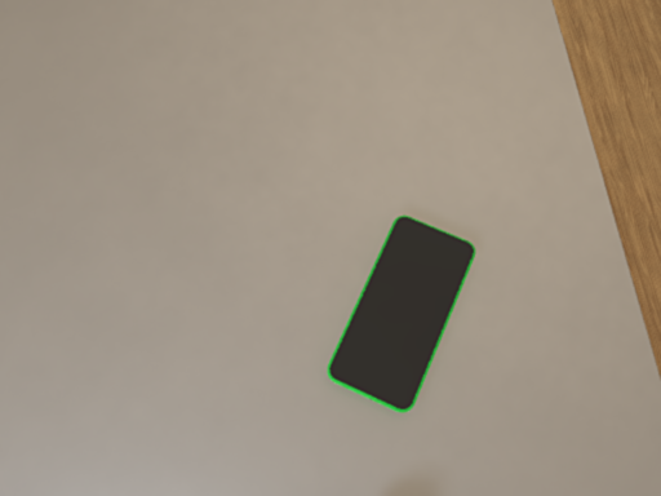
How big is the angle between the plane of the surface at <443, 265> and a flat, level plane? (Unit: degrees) 0°
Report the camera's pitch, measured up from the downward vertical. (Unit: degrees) 18°
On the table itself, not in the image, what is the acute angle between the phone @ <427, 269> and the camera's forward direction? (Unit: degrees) 27°
